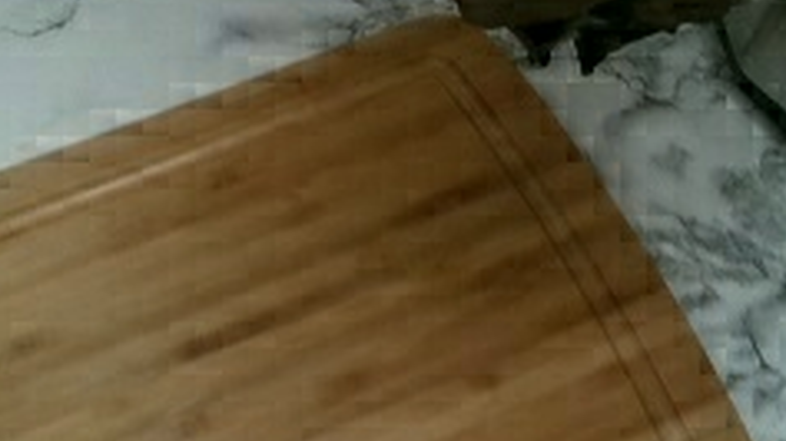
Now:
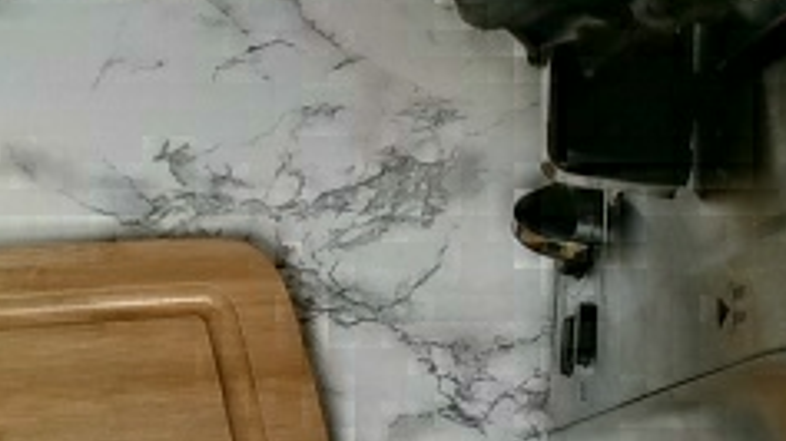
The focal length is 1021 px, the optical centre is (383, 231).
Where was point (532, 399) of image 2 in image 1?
[706, 73]
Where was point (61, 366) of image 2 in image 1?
[342, 144]
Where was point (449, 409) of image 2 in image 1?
[644, 100]
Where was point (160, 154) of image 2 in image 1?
out of view
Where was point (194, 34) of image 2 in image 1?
out of view
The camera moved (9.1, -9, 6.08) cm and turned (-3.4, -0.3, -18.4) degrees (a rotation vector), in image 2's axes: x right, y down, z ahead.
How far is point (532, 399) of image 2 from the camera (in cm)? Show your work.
Match in image 1: (706, 73)
Lens distortion: small
Corrected for the turn = (706, 73) rotated by (3.4, 0.3, 18.4) degrees = (758, 124)
Parallax in y = 124 - 399 = -275 px
Pixels from centre = 124 - 231 = -107 px
Depth = (focal length * move down - pixels from centre * move ahead) / parallax = (1021 * (-9) - (-107) * 6.08) / (-275) = (-9189 - (-650.56)) / (-275) = -8538.44 / (-275) = 31.0 cm
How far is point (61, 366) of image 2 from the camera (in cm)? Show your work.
Match in image 1: (342, 144)
Lens distortion: small
Corrected for the turn = (342, 144) rotated by (3.4, 0.3, 18.4) degrees = (386, 76)
Parallax in x = 386 - 61 = 325 px
Pixels from centre = 386 - 383 = 3 px
Depth = (focal length * move right - pixels from centre * move ahead) / parallax = (1021 * 9.1 - 3 * 6.08) / 325 = (9291.1 - 18.24) / 325 = 9272.86 / 325 = 28.5 cm
